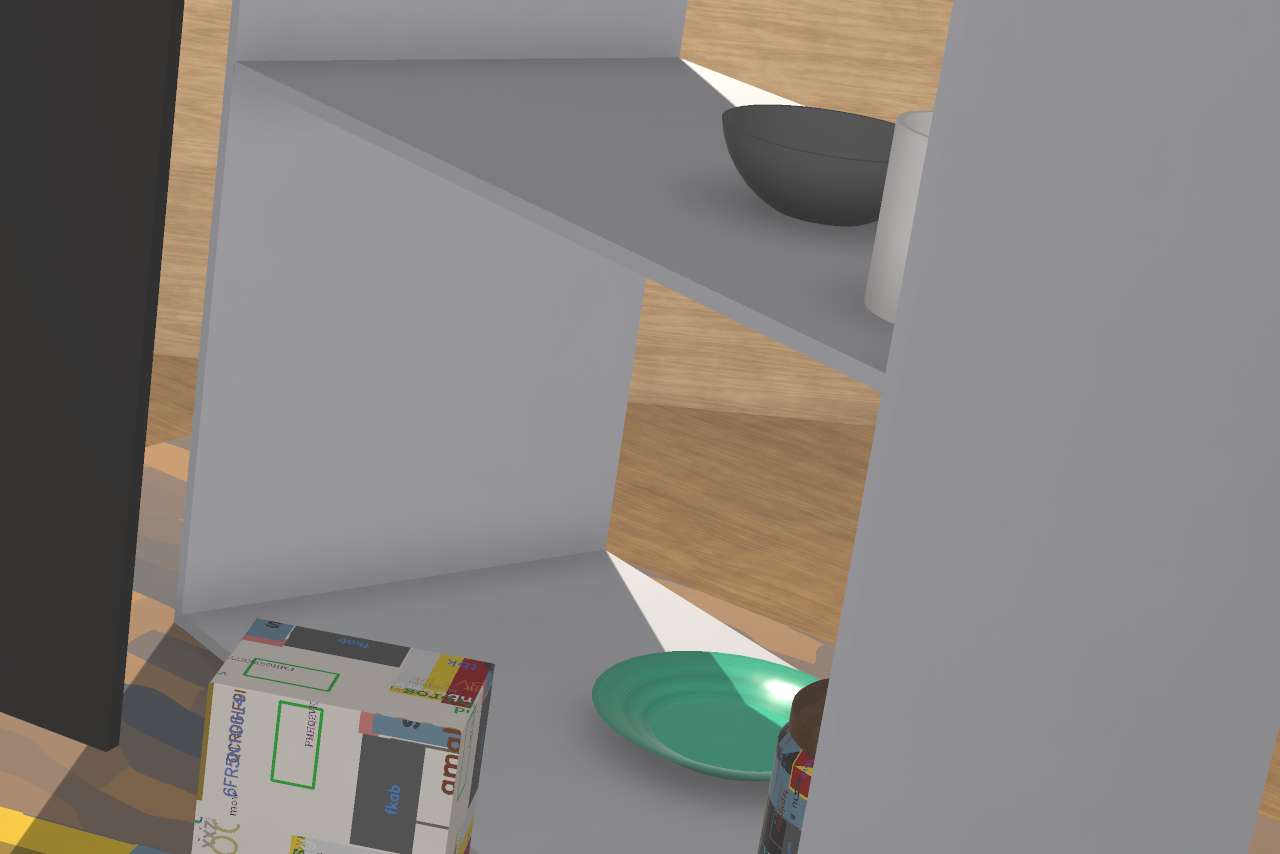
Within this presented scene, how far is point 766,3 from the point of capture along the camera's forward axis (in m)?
4.262

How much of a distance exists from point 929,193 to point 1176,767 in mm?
360

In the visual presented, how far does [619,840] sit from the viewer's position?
4.218ft

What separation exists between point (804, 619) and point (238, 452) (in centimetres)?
228.2

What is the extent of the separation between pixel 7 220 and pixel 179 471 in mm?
670

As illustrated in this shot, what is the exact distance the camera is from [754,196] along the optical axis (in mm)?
1245

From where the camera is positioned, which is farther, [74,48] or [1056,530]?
[1056,530]

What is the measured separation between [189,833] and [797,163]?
0.426 meters

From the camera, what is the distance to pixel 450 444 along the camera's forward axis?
5.050ft

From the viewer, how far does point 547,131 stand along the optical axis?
4.303ft

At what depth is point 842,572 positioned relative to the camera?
3861 mm

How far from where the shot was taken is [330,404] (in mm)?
1475

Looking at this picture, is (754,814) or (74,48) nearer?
(74,48)

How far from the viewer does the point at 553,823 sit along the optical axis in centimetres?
129.2

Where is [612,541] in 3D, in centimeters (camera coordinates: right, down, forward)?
(-4.0, 16.7, 384.5)

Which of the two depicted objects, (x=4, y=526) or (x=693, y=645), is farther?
(x=693, y=645)

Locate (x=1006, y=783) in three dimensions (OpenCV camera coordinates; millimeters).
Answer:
(157, 153, 1128)

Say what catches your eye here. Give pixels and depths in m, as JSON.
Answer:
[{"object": "bowl", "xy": [811, 174], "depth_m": 1.179}]
